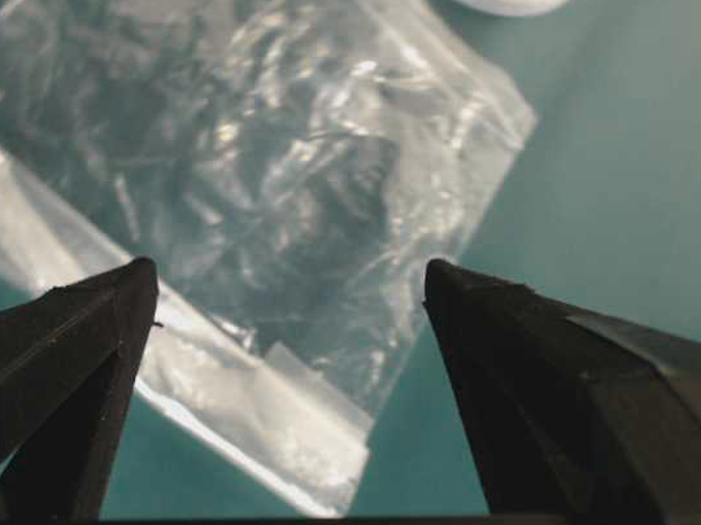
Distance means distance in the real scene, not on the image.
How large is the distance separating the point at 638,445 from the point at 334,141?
0.838 feet

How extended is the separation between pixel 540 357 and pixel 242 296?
20.0 centimetres

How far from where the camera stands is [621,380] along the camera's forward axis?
8.6 centimetres

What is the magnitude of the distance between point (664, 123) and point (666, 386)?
393 millimetres

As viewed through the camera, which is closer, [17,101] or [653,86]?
[17,101]

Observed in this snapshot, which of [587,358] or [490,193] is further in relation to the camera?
[490,193]

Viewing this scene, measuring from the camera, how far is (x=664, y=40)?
1.504 ft

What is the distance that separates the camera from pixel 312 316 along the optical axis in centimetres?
30.3

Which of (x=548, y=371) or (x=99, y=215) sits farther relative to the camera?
(x=99, y=215)

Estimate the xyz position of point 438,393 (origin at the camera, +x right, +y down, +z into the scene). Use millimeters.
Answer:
(34, 52, 328)

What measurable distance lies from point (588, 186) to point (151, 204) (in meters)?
0.22

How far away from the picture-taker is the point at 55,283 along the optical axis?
254 mm

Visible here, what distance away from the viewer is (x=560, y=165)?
15.45 inches

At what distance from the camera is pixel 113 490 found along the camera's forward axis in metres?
0.25

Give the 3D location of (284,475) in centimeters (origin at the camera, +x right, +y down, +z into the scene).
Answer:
(-2.3, 7.3, 28.6)

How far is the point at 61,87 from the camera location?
0.871ft

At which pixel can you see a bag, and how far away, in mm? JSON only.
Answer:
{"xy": [221, 154], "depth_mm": 294}

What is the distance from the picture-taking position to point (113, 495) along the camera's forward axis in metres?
0.25
